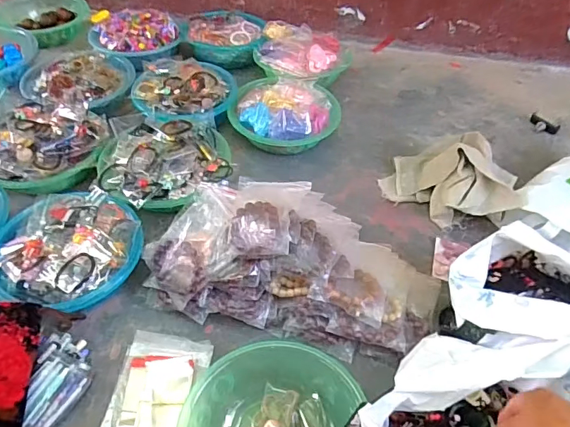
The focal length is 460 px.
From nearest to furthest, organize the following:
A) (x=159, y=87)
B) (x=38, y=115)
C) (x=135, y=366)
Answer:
(x=135, y=366) → (x=38, y=115) → (x=159, y=87)

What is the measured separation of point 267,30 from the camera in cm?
114.6

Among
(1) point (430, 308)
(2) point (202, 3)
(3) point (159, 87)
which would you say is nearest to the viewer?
(1) point (430, 308)

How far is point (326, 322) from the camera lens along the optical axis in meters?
0.673

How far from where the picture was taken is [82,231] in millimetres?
712

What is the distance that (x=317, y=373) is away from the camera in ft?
2.084

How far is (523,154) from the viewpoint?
1054 mm

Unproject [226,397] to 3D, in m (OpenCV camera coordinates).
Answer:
(-0.079, 0.248, 0.616)

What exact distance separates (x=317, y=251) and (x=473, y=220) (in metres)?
0.372

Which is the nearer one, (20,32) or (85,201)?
(85,201)

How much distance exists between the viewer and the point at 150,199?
2.621 ft

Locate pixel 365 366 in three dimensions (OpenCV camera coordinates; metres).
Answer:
(0.121, 0.230, 0.681)

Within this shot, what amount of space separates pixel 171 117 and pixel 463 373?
2.289 feet

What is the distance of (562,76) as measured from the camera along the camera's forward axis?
1.306 m

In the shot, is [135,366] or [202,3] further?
[202,3]

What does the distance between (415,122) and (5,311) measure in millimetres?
914

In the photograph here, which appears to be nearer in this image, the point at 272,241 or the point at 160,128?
the point at 272,241

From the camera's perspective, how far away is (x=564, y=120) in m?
1.136

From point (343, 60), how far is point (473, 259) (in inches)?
25.10

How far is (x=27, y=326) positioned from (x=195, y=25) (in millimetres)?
848

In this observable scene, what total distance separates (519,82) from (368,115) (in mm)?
494

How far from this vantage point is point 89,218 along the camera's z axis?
734mm

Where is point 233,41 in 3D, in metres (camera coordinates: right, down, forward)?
(-0.131, -0.444, 1.174)
